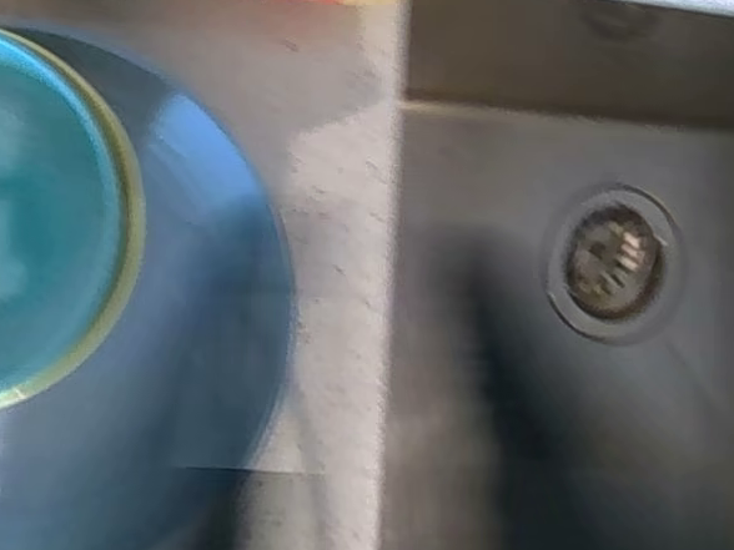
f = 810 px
From the camera's viewpoint, is the surface at [219, 226] closer in than the surface at [574, 182]? (Y/N) Y
Given the surface at [222, 349] and the surface at [704, 541], return the one closer to the camera. Tell me briefly. Should be the surface at [222, 349].
What is the true 3D distance from the surface at [704, 541] to the surface at [219, 226] (cm)? Round it. Answer in a sentence. It comes to 54 cm.
Which is farther from the spot the photo was taken from, the surface at [712, 273] or the surface at [214, 322]? Answer in a sentence. It would be the surface at [712, 273].
Can you tell how far the surface at [431, 307] is from the camera (cm)? Round it. Answer in a sentence. It's roughly 60 cm from the lens.
How far off is the surface at [712, 273] from the surface at [574, 182] (cm)? Round it. Tell me briefly. Estimated: 14 cm.
